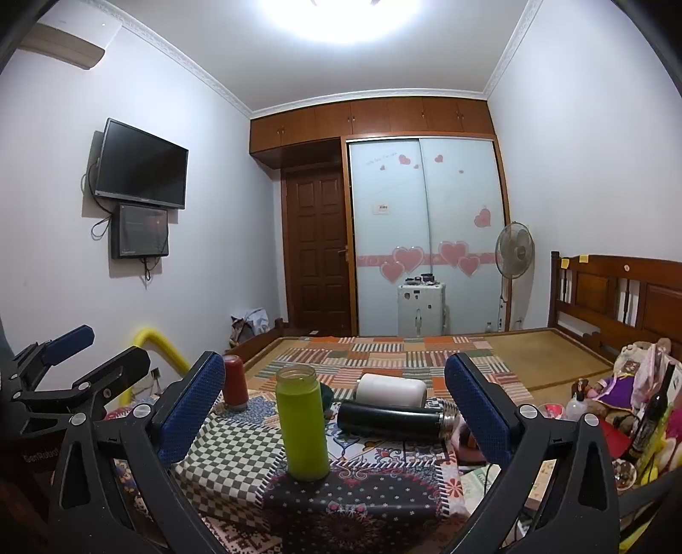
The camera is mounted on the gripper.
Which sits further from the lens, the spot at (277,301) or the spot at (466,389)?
The spot at (277,301).
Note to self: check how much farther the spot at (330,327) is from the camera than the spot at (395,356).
1.81 m.
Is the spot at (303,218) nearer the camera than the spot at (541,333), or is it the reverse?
The spot at (541,333).
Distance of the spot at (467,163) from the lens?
2.05 m.
